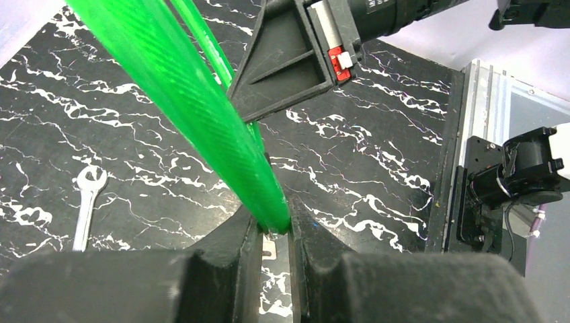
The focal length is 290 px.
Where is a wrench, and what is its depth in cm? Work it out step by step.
Pixel: (86, 208)
Edge pixels: (74, 234), (96, 165)
Span in pixels = sqrt((96 - 74)**2 + (234 - 165)**2) = 72 px
Real span ~ 9.5 cm
Distance = focal length * real span / span in pixels = 290 * 9.5 / 72 = 38.3 cm
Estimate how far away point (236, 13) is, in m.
0.550
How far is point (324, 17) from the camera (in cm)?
17.3
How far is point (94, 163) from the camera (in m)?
0.406
